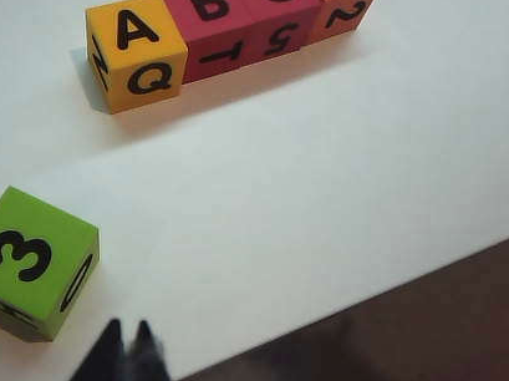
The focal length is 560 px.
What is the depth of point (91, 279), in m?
0.317
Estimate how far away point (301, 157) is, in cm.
37.3
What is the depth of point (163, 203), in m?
0.345
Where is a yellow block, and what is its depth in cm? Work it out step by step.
Pixel: (137, 46)
Opposite edges: (124, 0), (150, 102)
Apparent size = √((150 - 124)² + (102 - 0)²) = 105 px
Physical size ≈ 6.8 cm
Distance from the camera = focal length · physical size / apparent size = 560 · 6.8 / 105 = 36.3 cm
